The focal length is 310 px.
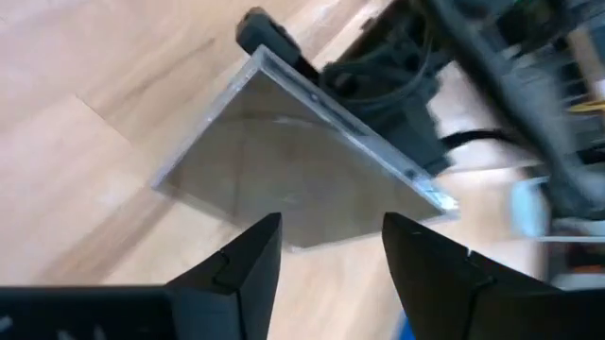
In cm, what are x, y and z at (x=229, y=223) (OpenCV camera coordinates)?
(-5.6, 3.8, 22.6)

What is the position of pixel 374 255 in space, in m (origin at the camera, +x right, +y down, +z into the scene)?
(0.070, 0.084, 0.307)

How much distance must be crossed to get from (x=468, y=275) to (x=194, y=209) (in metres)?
0.19

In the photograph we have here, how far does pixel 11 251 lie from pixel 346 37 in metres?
0.34

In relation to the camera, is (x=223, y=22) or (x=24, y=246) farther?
(x=223, y=22)

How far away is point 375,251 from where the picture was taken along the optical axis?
1.013ft

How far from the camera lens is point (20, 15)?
0.18m

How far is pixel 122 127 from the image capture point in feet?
0.65

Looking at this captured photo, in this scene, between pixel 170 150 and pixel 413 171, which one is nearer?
pixel 413 171

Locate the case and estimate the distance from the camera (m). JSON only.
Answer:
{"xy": [294, 170], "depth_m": 0.165}

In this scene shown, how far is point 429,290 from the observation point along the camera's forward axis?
0.08m

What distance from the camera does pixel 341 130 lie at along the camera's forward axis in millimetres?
134

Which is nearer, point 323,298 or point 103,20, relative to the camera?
point 103,20

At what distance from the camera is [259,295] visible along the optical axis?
74mm

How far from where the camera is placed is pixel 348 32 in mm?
353

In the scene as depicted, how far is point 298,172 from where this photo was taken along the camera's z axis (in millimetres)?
165

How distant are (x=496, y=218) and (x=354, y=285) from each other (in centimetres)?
31.9

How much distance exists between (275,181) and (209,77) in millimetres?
117
